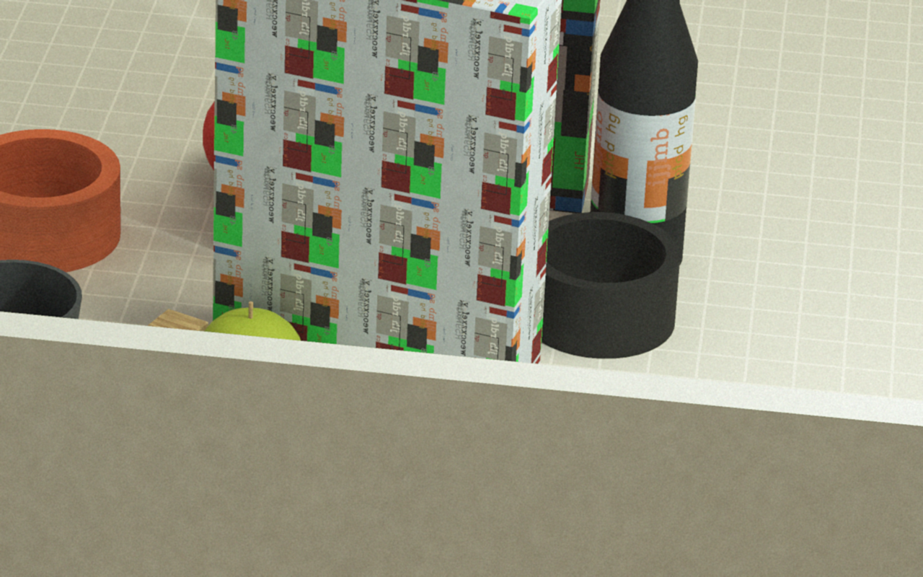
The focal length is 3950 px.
pixel column 106, row 221 distance from viewpoint - 8.0 feet.
3D distance between pixel column 614, row 255 and pixel column 106, row 221 - 1.0 feet.
viewer distance to pixel column 515, row 244 - 7.4 feet.
distance pixel column 474, row 228 to pixel column 280, row 102 - 0.4 feet.
pixel column 45, row 531 camera distance - 6.0 feet.
pixel column 360, row 291 depth - 7.5 feet.
Distance (pixel column 45, row 531, pixel column 360, row 291) - 1.6 feet.
sensor-to-pixel column 280, row 102 distance - 7.4 feet.
